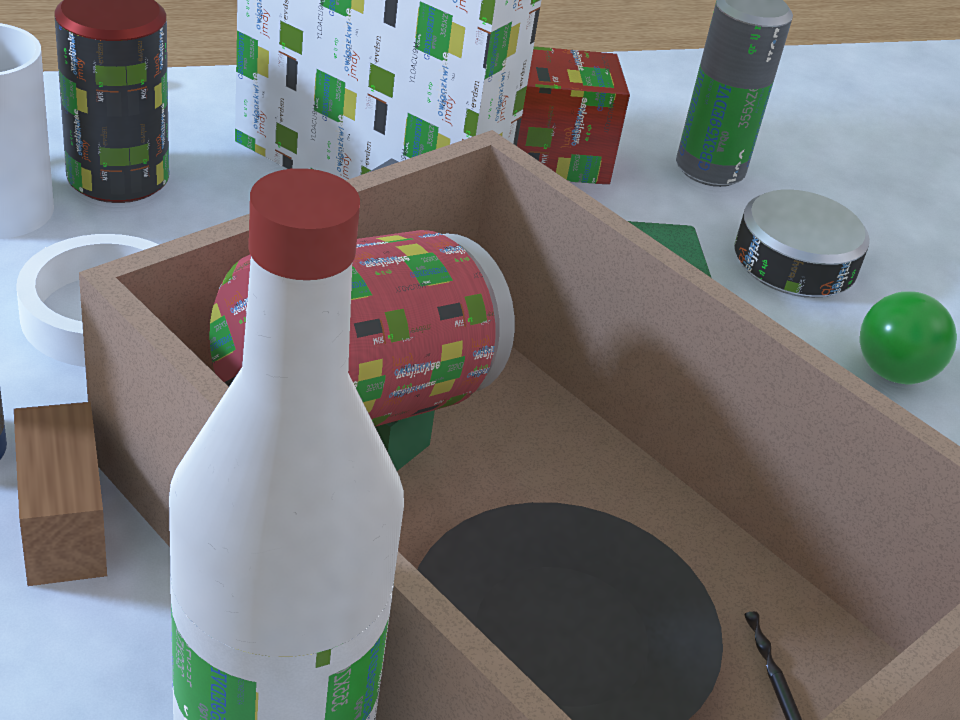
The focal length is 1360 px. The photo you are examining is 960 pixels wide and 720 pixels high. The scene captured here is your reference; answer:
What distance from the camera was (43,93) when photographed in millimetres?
812

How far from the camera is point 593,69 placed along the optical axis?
3.125 ft

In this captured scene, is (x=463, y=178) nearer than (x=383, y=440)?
No

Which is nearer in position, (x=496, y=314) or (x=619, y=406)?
(x=496, y=314)

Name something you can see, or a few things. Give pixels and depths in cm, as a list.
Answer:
- can (801, 243): 88.6 cm
- block (59, 493): 62.1 cm

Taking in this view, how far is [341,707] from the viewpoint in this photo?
47.0cm

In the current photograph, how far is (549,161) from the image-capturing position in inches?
37.87

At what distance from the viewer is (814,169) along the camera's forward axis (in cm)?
103.5

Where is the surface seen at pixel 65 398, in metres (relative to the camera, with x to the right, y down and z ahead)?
(-0.224, 0.021, 0.735)

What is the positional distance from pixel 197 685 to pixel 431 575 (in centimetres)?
20.0

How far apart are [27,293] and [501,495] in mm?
289

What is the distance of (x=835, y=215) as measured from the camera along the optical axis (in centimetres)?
91.9

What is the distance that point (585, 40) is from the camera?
111.36 inches

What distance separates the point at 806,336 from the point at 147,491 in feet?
1.413

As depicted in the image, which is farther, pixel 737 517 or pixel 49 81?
pixel 49 81

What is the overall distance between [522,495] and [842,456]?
0.167 metres

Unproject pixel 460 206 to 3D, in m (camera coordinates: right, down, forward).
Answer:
(-0.011, -0.088, 0.776)

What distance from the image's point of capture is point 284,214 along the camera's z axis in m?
0.365
